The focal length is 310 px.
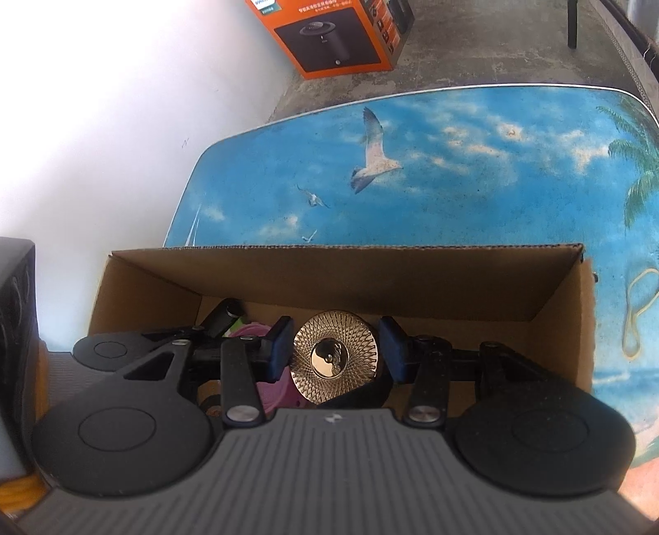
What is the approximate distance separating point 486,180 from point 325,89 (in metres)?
1.099

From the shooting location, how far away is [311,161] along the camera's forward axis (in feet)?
0.987

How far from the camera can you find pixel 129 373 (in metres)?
0.066

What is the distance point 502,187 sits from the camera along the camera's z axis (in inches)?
7.91

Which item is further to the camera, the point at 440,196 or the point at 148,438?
the point at 440,196

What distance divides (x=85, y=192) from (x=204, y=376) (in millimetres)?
841

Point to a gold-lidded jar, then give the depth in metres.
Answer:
(335, 354), 0.147 metres

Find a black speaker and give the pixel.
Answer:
[15, 329]

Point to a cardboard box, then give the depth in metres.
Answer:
(412, 280), 0.125 metres

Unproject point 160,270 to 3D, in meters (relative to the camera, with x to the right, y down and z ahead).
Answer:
(-0.139, 0.015, 0.222)

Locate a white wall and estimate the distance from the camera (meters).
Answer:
[103, 123], 0.620 meters

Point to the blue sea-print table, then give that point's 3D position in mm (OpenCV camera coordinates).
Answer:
(453, 164), at (97, -71, 228)

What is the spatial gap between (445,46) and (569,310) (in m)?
1.217

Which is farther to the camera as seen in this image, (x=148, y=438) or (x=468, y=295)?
(x=468, y=295)

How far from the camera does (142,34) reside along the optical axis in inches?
24.75

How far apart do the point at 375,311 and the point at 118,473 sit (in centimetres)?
17.3

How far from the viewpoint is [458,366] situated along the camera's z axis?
0.086 metres

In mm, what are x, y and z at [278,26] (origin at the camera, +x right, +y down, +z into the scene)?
(-203, -850, 918)

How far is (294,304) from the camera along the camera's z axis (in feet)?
0.742

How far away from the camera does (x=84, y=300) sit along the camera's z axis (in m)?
0.641

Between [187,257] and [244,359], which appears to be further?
[187,257]

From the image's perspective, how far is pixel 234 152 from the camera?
377 mm
